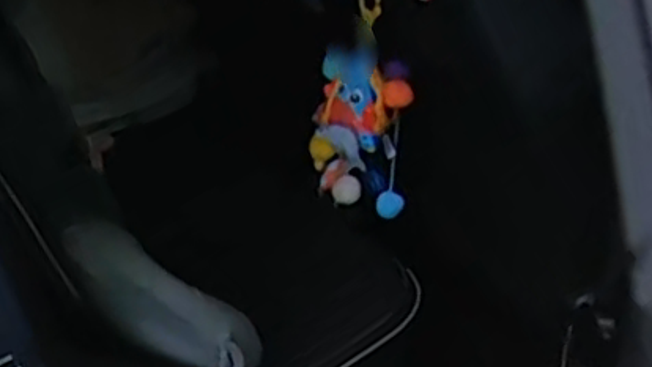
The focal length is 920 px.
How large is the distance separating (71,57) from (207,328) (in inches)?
32.72

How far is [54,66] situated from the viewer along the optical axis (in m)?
1.692

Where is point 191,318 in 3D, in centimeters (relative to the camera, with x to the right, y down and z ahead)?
(-16.1, 16.2, 110.0)

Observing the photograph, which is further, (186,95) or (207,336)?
(186,95)

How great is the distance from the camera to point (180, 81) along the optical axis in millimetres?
1919

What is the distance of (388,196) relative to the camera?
161.4 cm

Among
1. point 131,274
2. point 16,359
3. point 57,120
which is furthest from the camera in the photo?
point 57,120

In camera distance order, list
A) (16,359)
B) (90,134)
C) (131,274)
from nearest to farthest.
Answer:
(16,359), (131,274), (90,134)

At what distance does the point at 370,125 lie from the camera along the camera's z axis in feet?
4.793

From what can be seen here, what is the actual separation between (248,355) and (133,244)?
0.194 meters

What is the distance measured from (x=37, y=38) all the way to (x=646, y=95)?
59.31 inches

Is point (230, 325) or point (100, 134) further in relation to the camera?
point (100, 134)

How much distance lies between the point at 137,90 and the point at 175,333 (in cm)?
86.9

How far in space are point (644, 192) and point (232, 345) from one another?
0.859 metres

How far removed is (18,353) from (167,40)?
1130 mm

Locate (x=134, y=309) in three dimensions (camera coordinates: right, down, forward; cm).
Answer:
(-22.4, 14.7, 107.4)

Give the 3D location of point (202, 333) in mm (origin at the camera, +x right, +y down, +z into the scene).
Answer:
(-148, 179, 1102)

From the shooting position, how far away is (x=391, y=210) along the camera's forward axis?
5.297ft

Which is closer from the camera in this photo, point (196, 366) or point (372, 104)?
point (196, 366)

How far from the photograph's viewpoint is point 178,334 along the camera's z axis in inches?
42.87

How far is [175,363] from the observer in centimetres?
108.0

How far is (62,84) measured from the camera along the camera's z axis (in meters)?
1.706

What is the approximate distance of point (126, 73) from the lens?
1825 millimetres
